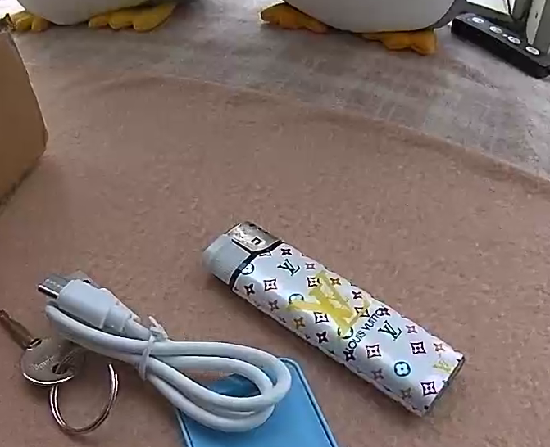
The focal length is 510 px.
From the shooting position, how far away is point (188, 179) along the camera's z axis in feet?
0.63

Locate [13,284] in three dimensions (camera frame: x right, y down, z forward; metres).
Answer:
(-0.092, 0.017, 0.162)

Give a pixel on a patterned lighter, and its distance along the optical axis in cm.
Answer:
[334,318], 13.6 cm

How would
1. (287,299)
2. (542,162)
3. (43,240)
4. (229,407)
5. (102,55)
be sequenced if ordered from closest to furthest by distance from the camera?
1. (229,407)
2. (287,299)
3. (43,240)
4. (542,162)
5. (102,55)

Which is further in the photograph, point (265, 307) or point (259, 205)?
point (259, 205)

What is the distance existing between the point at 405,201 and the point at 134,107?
0.13 m

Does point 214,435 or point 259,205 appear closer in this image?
point 214,435

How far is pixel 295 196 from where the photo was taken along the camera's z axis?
0.606 ft

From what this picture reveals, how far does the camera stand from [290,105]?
22.7cm

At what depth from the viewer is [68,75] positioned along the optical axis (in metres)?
0.27

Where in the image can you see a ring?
[85,399]

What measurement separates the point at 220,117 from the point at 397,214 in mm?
92

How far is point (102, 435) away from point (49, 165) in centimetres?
12.9

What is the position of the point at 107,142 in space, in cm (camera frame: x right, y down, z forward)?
(-7.3, -3.8, 21.4)

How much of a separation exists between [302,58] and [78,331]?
0.640 ft

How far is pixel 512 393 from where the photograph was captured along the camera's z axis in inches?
5.08

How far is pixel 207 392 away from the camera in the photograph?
11.7 centimetres

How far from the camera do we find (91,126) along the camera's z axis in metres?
0.23

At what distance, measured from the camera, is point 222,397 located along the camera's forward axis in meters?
0.12
